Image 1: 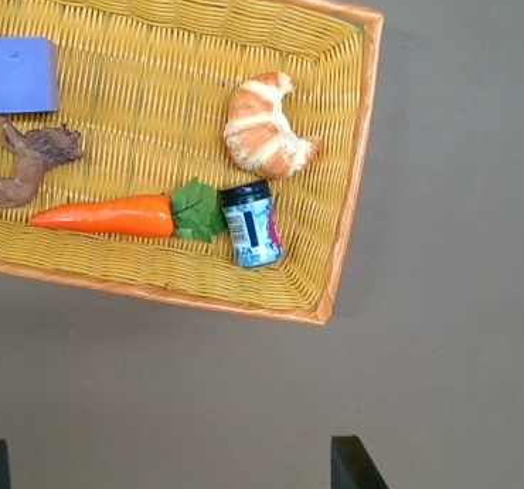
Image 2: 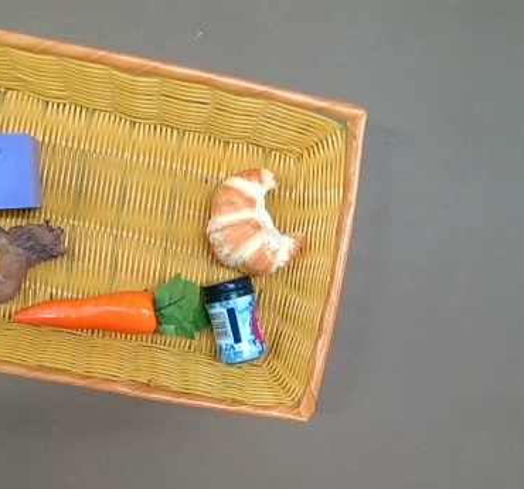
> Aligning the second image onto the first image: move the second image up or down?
up
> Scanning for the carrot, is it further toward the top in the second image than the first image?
no
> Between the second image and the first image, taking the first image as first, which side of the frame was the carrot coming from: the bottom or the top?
the top
